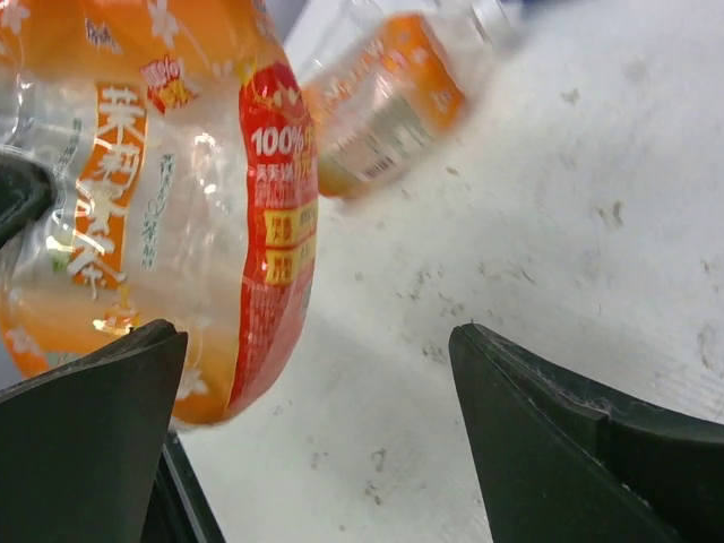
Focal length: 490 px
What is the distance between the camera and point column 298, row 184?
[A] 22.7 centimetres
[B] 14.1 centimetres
[B]

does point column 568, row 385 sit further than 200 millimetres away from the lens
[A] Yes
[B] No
[B]

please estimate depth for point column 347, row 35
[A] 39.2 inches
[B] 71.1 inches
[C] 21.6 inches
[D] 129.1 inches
[C]

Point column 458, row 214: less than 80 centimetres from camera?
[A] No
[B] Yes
[B]

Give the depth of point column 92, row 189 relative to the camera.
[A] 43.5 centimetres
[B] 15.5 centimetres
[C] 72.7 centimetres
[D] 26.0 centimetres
[B]

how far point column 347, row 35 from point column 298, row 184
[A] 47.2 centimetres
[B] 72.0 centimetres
[A]

